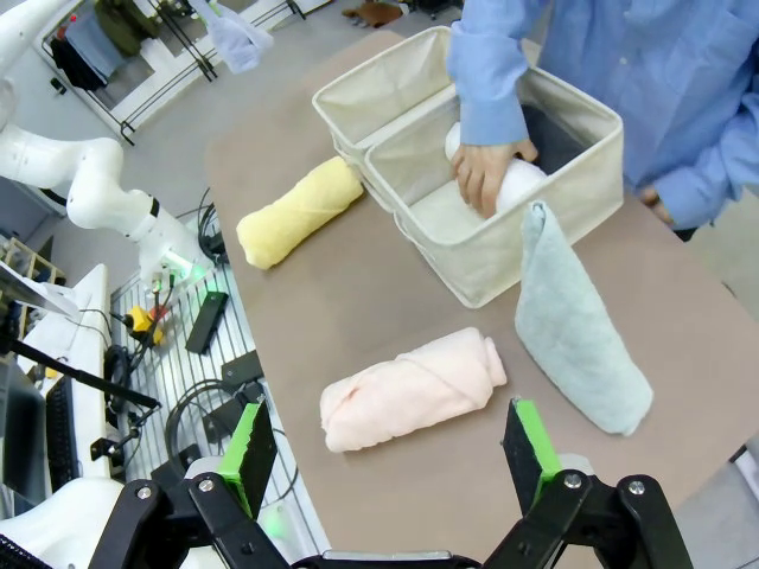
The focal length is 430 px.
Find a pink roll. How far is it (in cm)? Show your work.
Position in the image: (439, 382)
Edges: (321, 423), (499, 358)
Size in pixels = sqrt((499 - 321)**2 + (423 - 358)**2) = 189 px
Real size ~ 21.4 cm
Distance from the camera = focal length * real size / size in pixels = 430 * 21.4 / 189 = 48.7 cm
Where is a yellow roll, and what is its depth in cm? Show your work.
Position in the image: (269, 231)
Edges: (245, 251), (354, 175)
Size in pixels = sqrt((354 - 245)**2 + (251 - 175)**2) = 133 px
Real size ~ 21.5 cm
Distance from the camera = focal length * real size / size in pixels = 430 * 21.5 / 133 = 69.5 cm
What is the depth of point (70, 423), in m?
0.862
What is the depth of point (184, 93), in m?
3.750
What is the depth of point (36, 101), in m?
2.841
